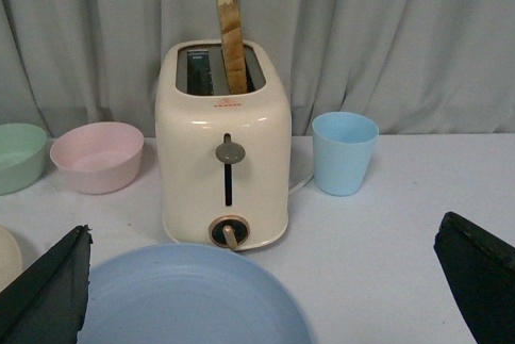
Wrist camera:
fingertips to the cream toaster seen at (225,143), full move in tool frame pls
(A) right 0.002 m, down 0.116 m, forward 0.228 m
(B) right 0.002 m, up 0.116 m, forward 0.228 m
A

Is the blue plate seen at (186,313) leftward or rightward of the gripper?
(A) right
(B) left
B

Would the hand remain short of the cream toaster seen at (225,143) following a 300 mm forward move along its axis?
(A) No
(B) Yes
A

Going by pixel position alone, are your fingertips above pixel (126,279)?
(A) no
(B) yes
B

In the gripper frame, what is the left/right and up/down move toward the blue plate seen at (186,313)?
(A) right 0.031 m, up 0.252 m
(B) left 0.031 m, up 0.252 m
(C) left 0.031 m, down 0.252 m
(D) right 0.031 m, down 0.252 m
C

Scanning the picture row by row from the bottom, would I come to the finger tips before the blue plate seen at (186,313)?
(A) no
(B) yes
A

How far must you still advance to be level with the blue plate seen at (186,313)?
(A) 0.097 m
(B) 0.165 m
B

